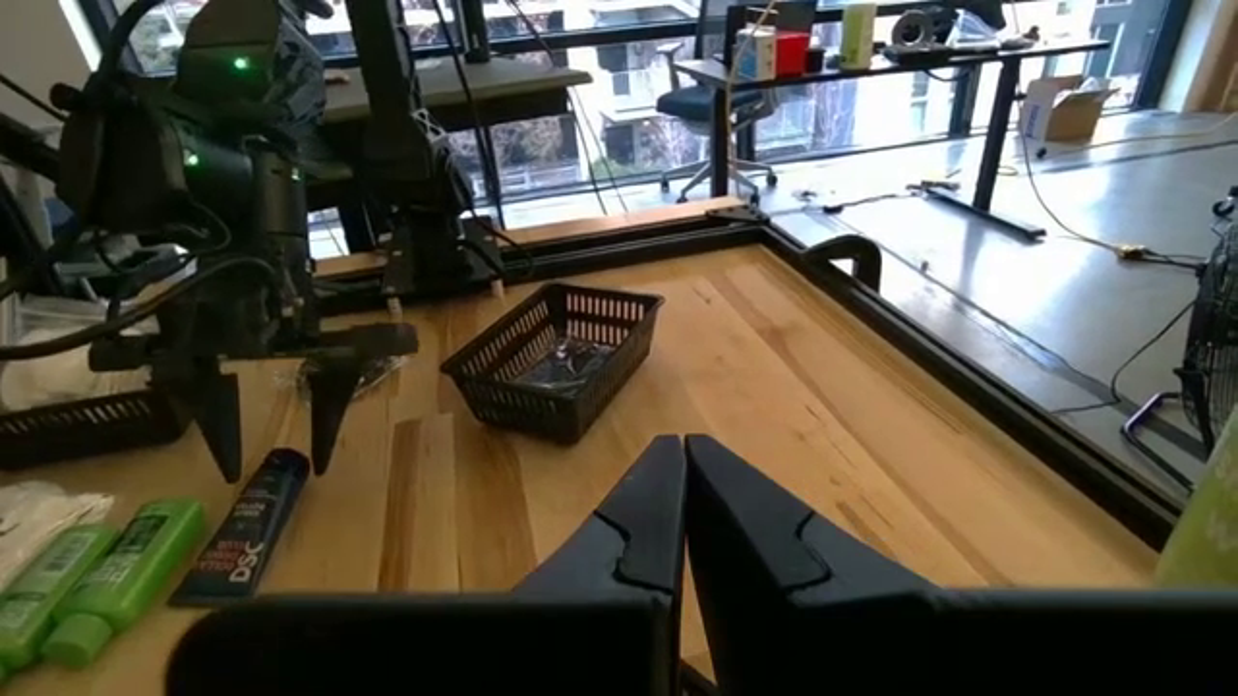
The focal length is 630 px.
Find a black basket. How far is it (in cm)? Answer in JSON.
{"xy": [608, 318], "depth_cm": 53.8}
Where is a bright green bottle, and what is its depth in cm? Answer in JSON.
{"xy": [113, 596], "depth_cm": 32.2}
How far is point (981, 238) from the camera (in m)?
2.78
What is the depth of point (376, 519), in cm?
39.0
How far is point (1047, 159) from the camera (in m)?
3.67
